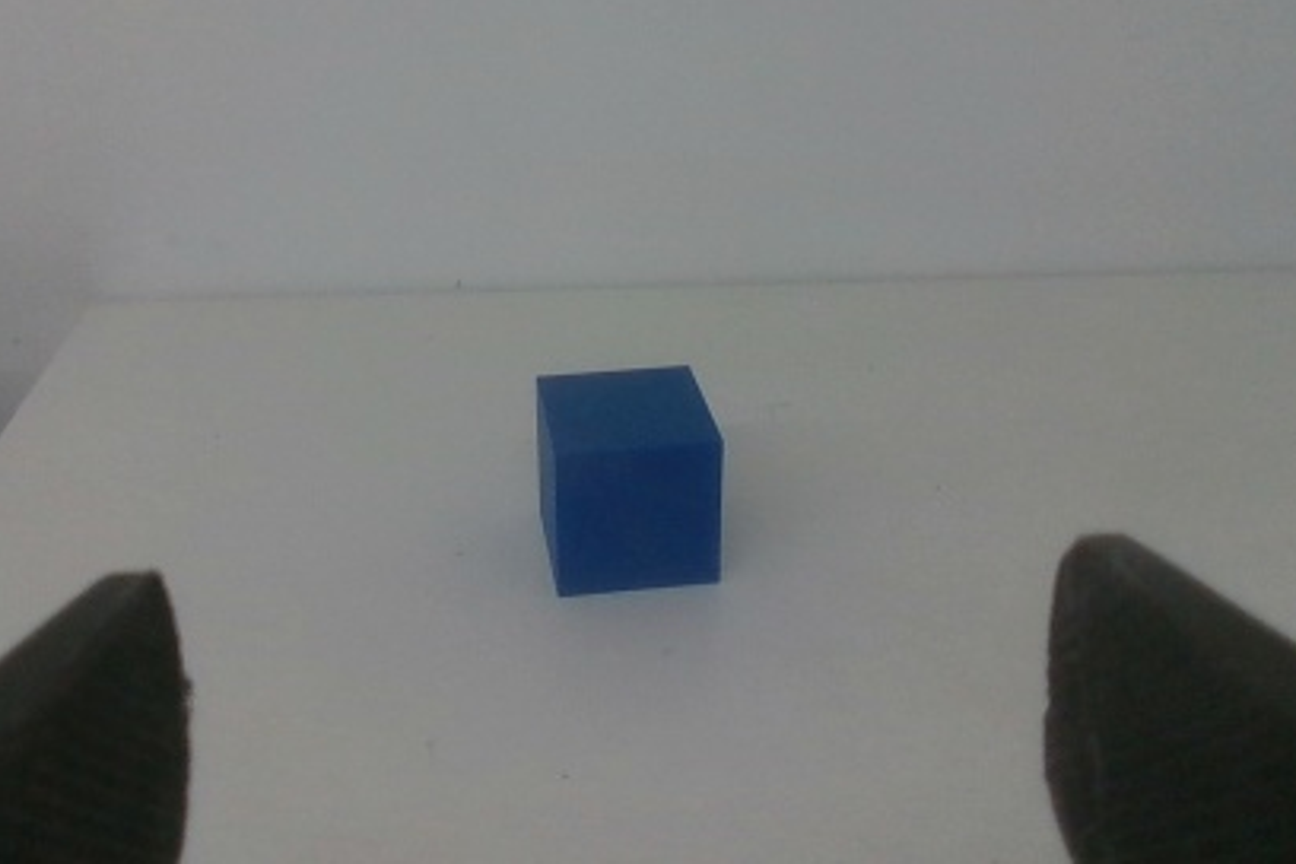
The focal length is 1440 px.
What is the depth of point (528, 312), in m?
0.65
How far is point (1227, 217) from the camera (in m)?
0.66
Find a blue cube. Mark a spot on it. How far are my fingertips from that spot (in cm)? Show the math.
Where the fingertips would meet: at (628, 667), depth ≈ 11.9 cm
Blue cube: at (630, 478), depth ≈ 44.0 cm
Ahead = object depth - fingertip depth = 44.0 - 11.9 = 32.1 cm
Right of the fingertips ≈ 1.1 cm
Down from the fingertips ≈ 2.6 cm
Total distance = √(ahead² + right² + down²) = √(32.1² + 1.1² + 2.6²) = 32.2 cm
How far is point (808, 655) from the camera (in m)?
0.43
